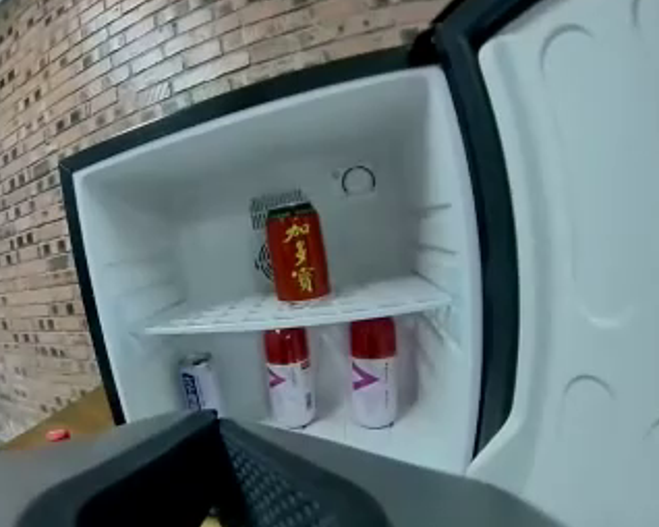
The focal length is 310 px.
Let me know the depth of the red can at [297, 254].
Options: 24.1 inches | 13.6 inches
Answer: 13.6 inches
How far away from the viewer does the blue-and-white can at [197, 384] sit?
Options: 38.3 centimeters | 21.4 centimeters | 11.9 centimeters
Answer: 38.3 centimeters
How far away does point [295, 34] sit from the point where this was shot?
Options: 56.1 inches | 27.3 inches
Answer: 27.3 inches
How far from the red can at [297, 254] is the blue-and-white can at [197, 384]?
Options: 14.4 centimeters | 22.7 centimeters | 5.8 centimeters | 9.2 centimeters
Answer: 22.7 centimeters
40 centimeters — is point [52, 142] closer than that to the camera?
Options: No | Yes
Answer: No
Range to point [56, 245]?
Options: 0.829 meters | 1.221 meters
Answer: 0.829 meters
